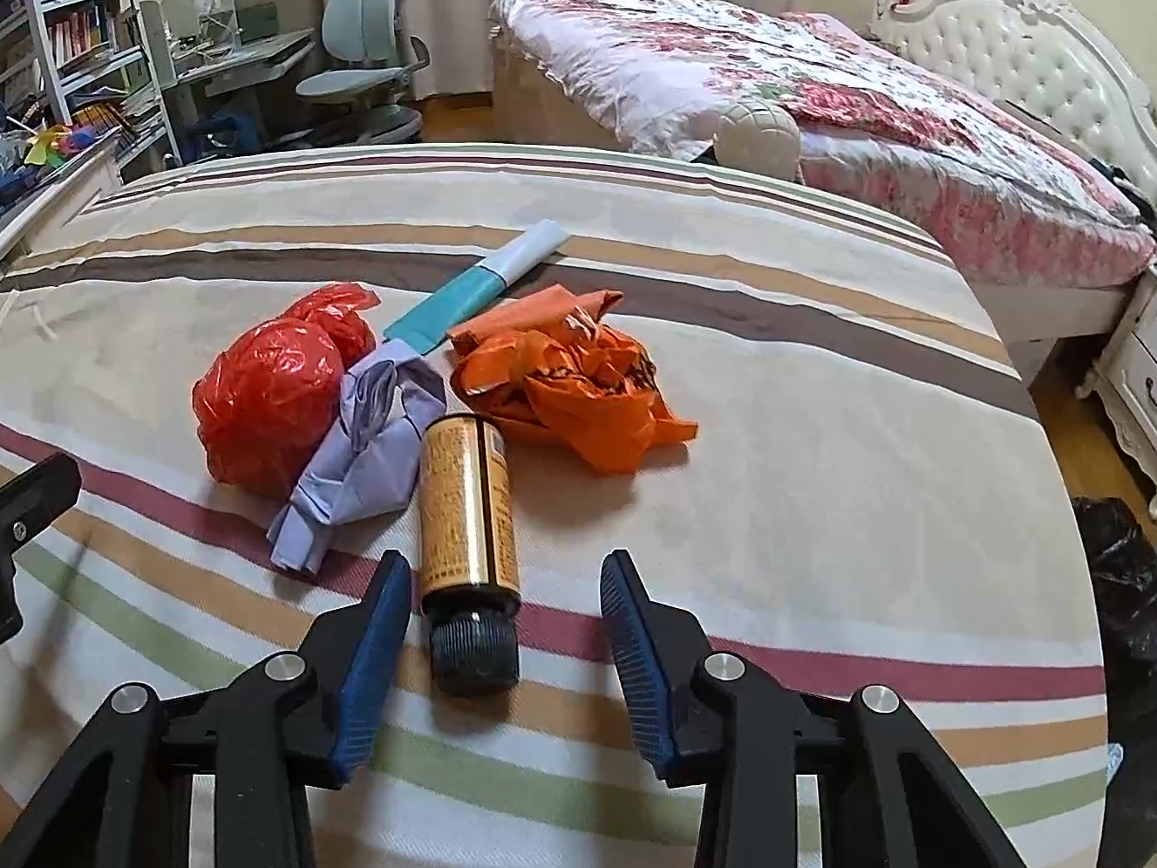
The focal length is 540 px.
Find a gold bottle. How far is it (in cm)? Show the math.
Location: (465, 516)
Endpoints: (420, 559), (516, 551)
Apparent size = √((516 − 420)² + (559 − 551)²) = 96 px
True size ≈ 2.3 cm
Distance from the camera = focal length × true size / apparent size = 540 × 2.3 / 96 = 12.9 cm
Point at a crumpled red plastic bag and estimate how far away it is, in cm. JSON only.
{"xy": [271, 402], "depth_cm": 13.3}
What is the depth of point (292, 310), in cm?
16.3
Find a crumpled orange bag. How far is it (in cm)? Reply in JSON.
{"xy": [568, 385], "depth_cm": 13.8}
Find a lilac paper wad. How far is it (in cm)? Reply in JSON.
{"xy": [367, 446], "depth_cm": 14.0}
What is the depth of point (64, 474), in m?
0.129
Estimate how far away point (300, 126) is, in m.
2.266
